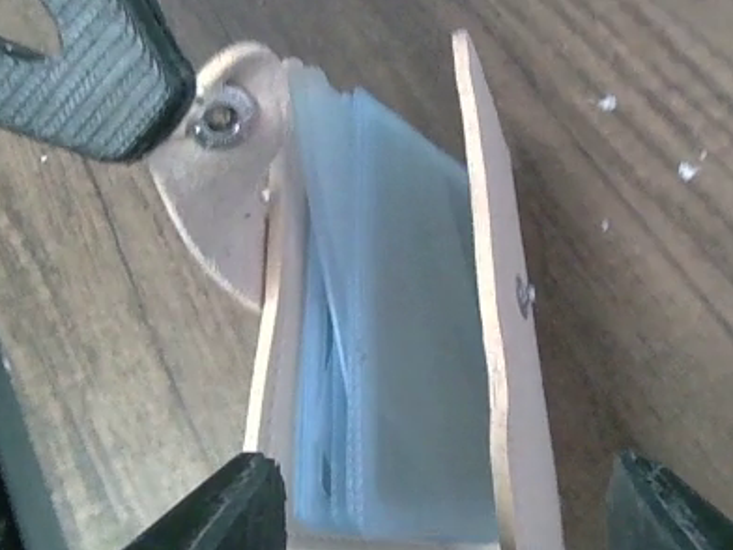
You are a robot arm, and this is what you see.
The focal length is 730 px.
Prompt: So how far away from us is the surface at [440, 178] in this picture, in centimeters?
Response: 19.1 centimeters.

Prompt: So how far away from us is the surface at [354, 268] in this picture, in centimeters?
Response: 14.7 centimeters.

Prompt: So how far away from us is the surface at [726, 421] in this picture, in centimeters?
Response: 17.9 centimeters.

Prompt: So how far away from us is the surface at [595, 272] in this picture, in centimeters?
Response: 20.1 centimeters.

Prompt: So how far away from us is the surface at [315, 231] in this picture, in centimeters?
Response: 14.0 centimeters.

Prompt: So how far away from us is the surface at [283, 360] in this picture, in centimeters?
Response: 13.0 centimeters.

